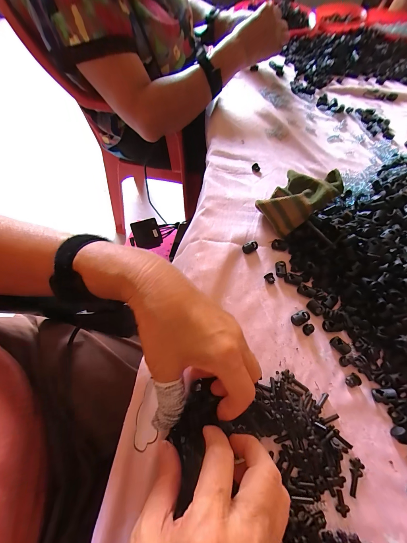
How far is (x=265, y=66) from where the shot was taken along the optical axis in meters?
0.570

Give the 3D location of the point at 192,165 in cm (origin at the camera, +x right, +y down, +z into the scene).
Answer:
(-2.9, -28.2, 61.8)

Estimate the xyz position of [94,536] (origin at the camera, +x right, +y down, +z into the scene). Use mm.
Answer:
(-85, 205, 180)

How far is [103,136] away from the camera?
581 millimetres

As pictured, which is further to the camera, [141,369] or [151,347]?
[141,369]

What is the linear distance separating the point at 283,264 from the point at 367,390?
163 millimetres

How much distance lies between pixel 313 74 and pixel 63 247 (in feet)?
2.287

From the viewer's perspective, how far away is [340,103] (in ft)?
1.662

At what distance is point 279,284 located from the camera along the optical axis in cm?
29.9

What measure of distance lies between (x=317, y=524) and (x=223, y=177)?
1.376 feet

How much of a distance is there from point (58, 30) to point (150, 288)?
50.0 centimetres

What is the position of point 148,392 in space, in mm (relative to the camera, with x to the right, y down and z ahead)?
(-57, 125, 238)

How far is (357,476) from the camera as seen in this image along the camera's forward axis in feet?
0.683

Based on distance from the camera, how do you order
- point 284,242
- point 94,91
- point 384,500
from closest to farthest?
point 384,500 < point 284,242 < point 94,91

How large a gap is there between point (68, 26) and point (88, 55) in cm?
4.2

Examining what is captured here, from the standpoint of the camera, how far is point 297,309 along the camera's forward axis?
0.933ft

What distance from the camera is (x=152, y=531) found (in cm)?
15.1

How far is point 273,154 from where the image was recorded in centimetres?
42.7

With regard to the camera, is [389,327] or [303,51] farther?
[303,51]

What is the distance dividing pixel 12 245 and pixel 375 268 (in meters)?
0.387

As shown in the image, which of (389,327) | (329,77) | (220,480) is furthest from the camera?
(329,77)

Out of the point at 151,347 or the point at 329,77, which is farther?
the point at 329,77

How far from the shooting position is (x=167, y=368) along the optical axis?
17.6 cm
